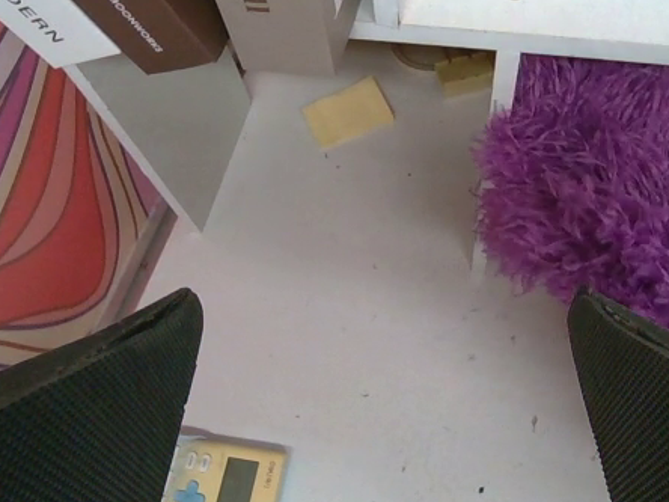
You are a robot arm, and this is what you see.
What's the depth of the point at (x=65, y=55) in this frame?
27.0 cm.
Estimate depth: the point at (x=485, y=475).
Its depth is about 39.9 cm.
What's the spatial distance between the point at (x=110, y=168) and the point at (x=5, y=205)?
About 10.9 cm, straight-line.
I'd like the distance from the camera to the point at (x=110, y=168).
I'd estimate 53.2 cm.
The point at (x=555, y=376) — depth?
That's 42.0 cm.
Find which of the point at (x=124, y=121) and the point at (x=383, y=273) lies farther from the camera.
The point at (x=383, y=273), it's more distant.
